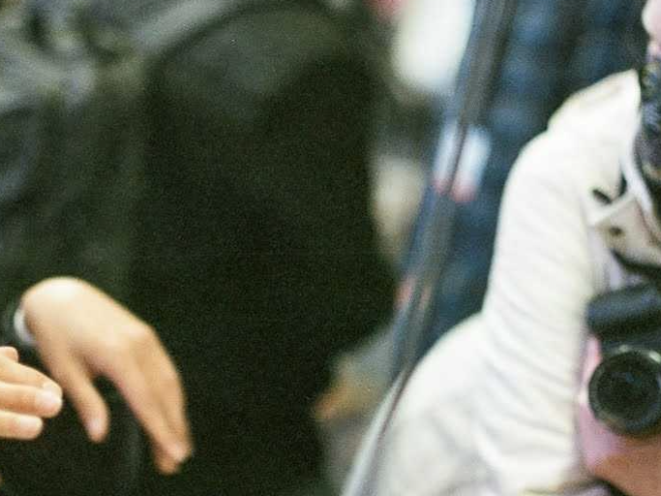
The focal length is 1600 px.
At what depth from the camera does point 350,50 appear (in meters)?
2.38

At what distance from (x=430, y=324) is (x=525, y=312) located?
8.8 inches

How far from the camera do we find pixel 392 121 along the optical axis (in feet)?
7.91

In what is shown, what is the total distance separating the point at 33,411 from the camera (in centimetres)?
198

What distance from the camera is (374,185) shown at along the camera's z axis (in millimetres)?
2405

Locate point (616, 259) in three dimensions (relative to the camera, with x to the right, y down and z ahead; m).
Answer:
(0.42, 0.02, 2.35)

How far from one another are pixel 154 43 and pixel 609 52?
2.50ft

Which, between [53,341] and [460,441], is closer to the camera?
[53,341]

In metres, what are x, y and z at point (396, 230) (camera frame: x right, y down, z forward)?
(0.10, -0.03, 2.42)

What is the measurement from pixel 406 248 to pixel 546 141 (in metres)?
0.26

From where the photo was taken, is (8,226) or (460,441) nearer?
(8,226)

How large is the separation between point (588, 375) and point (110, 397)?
2.31 ft

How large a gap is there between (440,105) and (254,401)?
0.54m

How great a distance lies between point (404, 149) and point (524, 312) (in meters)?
0.31

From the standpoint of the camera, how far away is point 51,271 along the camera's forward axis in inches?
81.6

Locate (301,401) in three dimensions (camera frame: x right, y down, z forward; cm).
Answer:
(-4, 23, 236)

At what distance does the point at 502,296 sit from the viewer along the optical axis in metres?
2.39

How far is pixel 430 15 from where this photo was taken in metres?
2.44

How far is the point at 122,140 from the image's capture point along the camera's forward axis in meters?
2.15

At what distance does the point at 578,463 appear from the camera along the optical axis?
7.73ft
